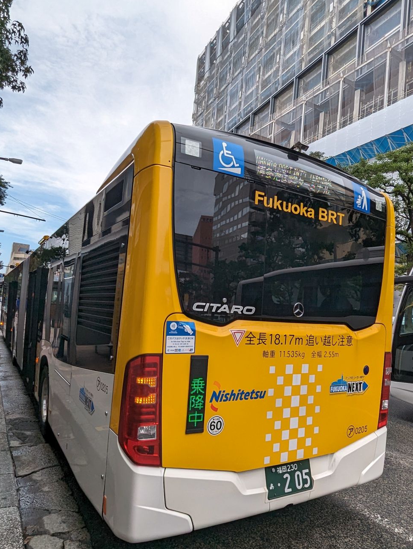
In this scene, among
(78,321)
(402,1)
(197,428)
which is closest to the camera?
(197,428)

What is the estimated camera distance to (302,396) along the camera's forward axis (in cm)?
269

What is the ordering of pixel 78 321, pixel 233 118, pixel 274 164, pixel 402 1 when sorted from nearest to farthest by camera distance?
pixel 274 164 < pixel 78 321 < pixel 402 1 < pixel 233 118

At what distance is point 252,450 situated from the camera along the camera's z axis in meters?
2.44

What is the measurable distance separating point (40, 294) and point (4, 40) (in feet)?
23.3

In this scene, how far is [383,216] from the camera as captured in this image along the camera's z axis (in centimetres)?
332

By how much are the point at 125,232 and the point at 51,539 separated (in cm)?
224

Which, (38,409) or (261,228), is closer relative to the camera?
(261,228)

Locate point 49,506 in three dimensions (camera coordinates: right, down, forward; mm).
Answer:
(-1302, 1928, 3094)

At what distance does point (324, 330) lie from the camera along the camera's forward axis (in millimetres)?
2821

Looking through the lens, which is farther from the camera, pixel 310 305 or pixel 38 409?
pixel 38 409

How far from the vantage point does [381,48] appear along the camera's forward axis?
91.6ft

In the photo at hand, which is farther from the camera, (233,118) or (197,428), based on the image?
(233,118)

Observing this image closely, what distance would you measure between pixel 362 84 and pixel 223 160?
102ft

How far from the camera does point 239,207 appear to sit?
8.14ft

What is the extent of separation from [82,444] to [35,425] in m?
2.91

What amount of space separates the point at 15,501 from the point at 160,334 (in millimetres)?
2289

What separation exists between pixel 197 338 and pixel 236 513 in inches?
44.3

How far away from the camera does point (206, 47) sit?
59156mm

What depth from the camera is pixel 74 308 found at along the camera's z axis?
3.38 meters

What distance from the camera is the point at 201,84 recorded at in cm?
6001

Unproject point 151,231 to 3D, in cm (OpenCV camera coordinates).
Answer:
(-30, -23, 217)

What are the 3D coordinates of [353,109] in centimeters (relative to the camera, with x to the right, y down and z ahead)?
(1049, -1171, 2921)
